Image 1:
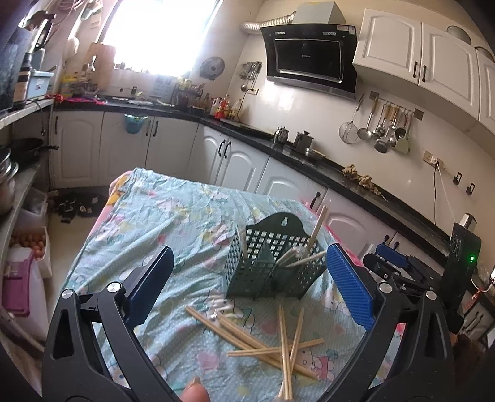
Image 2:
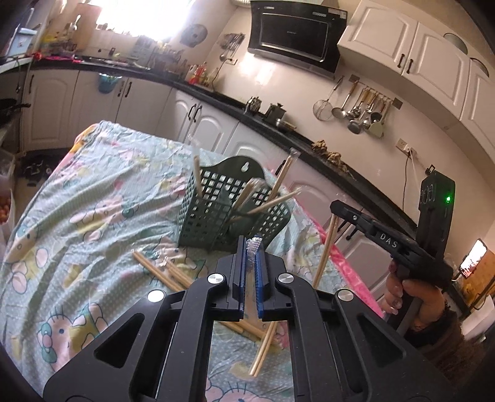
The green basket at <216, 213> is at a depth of 0.29 meters.
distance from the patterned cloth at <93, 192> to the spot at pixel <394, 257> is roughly 0.46 meters
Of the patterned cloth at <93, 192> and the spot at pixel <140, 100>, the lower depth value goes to the patterned cloth at <93, 192>.
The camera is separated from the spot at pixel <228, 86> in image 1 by 2.05 meters.
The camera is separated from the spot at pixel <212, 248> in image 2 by 0.33 meters.
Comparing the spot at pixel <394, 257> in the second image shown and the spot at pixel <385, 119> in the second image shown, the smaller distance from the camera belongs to the spot at pixel <394, 257> in the second image shown.
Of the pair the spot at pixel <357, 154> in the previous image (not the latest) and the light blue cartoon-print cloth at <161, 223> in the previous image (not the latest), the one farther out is the spot at pixel <357, 154> in the previous image (not the latest).
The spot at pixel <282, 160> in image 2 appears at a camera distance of 0.91 meters.
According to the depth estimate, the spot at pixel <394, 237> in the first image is 0.63 meters from the camera.
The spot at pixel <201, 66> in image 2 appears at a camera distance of 1.57 meters.
